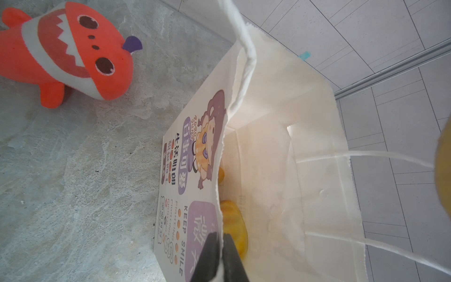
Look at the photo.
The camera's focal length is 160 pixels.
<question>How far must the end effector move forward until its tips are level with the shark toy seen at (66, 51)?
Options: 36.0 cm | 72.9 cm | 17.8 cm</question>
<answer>17.8 cm</answer>
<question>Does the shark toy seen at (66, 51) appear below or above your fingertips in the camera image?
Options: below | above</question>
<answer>above</answer>
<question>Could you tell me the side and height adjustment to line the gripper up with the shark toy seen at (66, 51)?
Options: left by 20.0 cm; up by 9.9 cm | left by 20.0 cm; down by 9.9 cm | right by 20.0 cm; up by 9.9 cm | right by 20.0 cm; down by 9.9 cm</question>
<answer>left by 20.0 cm; up by 9.9 cm</answer>
